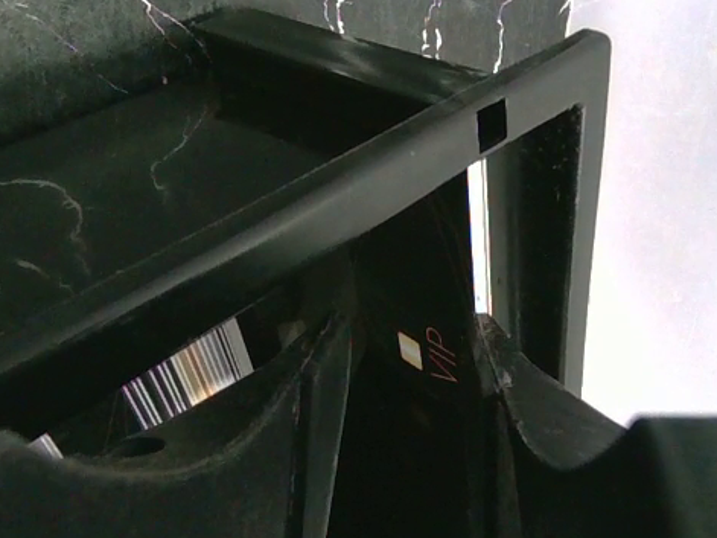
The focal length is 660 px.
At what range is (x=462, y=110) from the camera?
3.68 inches

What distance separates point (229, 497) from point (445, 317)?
10.0cm

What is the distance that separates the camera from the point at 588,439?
75 millimetres

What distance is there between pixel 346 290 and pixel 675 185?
167mm

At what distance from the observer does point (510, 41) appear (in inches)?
8.50

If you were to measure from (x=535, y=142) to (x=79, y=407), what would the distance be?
9.1cm

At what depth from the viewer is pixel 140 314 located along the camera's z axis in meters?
0.071

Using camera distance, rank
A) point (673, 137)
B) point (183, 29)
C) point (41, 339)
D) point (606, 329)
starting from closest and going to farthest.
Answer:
point (41, 339), point (183, 29), point (673, 137), point (606, 329)

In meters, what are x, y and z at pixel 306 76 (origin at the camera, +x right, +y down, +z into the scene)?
(-0.010, -0.036, 0.126)

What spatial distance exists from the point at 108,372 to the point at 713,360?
281 mm

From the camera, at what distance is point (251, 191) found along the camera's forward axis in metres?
0.117

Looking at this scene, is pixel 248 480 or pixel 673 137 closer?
pixel 248 480

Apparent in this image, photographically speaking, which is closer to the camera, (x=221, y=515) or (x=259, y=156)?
(x=221, y=515)

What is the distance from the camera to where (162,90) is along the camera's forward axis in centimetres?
14.4

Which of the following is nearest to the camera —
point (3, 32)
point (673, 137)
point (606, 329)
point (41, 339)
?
point (41, 339)

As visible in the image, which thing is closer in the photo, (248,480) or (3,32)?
(248,480)

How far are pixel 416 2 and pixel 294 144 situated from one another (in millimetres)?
82

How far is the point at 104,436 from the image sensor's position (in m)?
0.140

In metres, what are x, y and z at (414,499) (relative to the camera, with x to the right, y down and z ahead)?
(0.016, 0.062, 0.179)

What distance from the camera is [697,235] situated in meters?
0.268

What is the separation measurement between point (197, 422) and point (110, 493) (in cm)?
4.0

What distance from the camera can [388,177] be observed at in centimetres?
8.8

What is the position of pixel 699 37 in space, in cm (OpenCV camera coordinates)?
(13.3, -9.0, 24.1)
